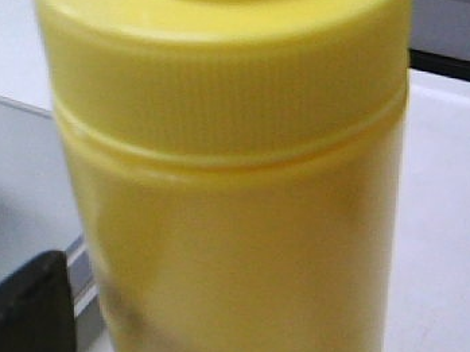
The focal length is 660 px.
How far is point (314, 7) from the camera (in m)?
0.092
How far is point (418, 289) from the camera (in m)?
0.256
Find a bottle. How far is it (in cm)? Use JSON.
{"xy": [222, 14], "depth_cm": 9.1}
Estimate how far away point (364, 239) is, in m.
0.119
